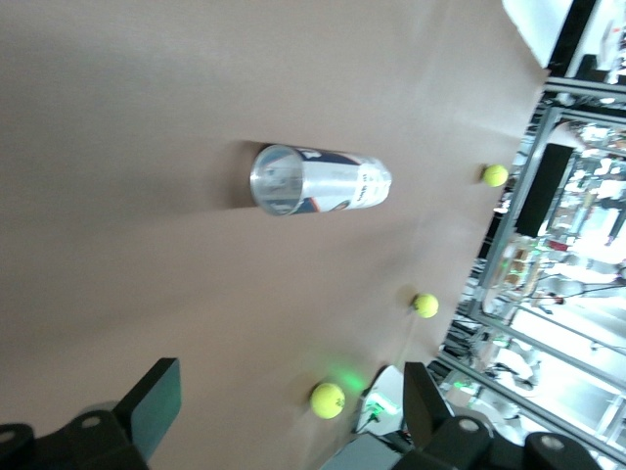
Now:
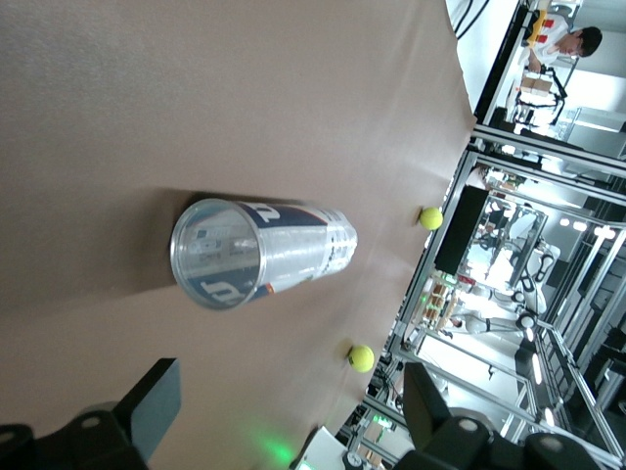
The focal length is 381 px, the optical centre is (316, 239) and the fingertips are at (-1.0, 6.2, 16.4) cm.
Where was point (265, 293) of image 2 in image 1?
[311, 209]
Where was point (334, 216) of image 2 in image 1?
[368, 161]
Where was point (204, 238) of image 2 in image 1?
[273, 176]
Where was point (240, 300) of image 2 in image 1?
[289, 210]
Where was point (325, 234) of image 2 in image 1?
[357, 171]
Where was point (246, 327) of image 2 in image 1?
[309, 250]
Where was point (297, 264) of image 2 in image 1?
[333, 190]
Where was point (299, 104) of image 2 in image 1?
[336, 77]
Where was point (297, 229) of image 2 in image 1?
[333, 165]
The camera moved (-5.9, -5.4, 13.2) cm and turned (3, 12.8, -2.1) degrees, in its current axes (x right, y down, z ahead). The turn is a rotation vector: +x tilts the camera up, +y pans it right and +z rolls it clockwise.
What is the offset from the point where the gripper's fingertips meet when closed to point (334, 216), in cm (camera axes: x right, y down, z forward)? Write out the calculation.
Same point in image 1: (368, 161)
Lens distortion: small
Corrected for the turn = (368, 161) rotated by (-3, -12.8, 2.1) degrees = (285, 182)
Disparity in x = 285 - 334 = -49 px
Pixels from centre = 285 - 316 = -31 px
Depth = (focal length × move right - pixels from centre × move ahead) / disparity = (381 × (-5.9) - (-31) × 13.2) / (-49) = (-2247.9 - (-409.2)) / (-49) = -1838.7 / (-49) = 37.5 cm
Right of the camera = (x - centre x) × depth / focal length = (334 - 316) × 37.5 / 381 = 1.8 cm
Down from the camera = (y - centre y) × depth / focal length = (216 - 239) × 37.5 / 381 = -2.3 cm
From the fingertips = (right, down, depth) - fingertips = (1.8, -2.3, 37.5) - (-1.0, 6.2, 16.4) = (2.8, -8.5, 21.1) cm
Would closing now pinch that exact spot? no
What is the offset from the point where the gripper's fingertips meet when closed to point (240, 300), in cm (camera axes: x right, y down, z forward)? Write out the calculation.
Same point in image 1: (289, 210)
Lens distortion: small
Corrected for the turn = (289, 210) rotated by (-3, -12.8, 2.1) degrees = (202, 227)
Disparity in y = 227 - 300 = -73 px
Pixels from centre = 227 - 239 = -12 px
Depth = (focal length × move down - pixels from centre × move ahead) / disparity = (381 × (-5.4) - (-12) × 13.2) / (-73) = (-2057.4 - (-158.4)) / (-73) = -1899 / (-73) = 26.0 cm
Right of the camera = (x - centre x) × depth / focal length = (240 - 316) × 26.0 / 381 = -5.2 cm
Down from the camera = (y - centre y) × depth / focal length = (300 - 239) × 26.0 / 381 = 4.2 cm
From the fingertips = (right, down, depth) - fingertips = (-5.2, 4.2, 26.0) - (-1.0, 6.2, 16.4) = (-4.2, -2.0, 9.6) cm
Would closing now pinch that exact spot? no
